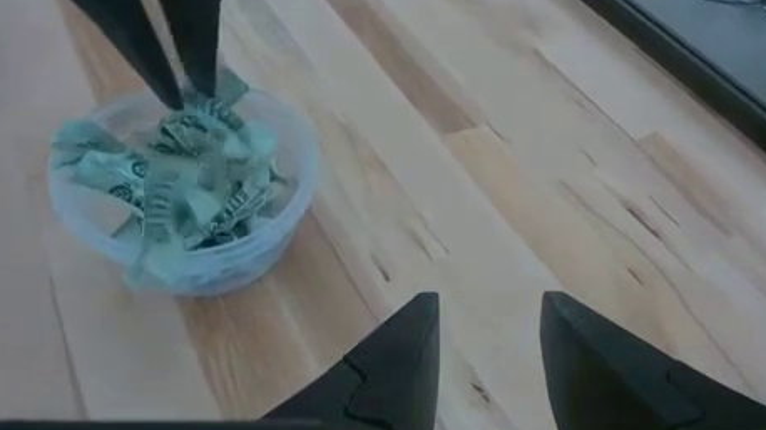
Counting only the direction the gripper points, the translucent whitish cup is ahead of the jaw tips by 10.0 cm.
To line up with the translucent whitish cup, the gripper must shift left.
